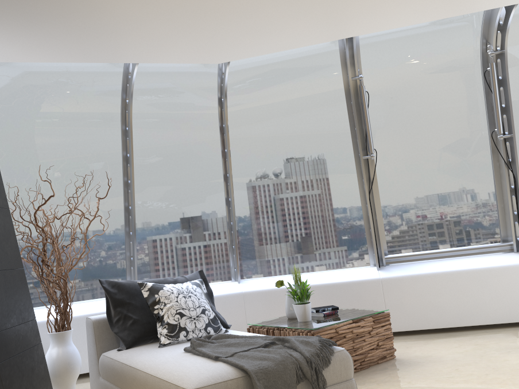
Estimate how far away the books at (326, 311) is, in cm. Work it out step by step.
Edge pixels: (311, 313), (338, 309)
Real size ≈ 25.6 cm
Apparent size = √((338 − 311)² + (313 − 309)²) = 27 px
Focal length ≈ 510 px
Depth = focal length × real size ÷ apparent size = 510 × 25.6 ÷ 27 = 483.6 cm
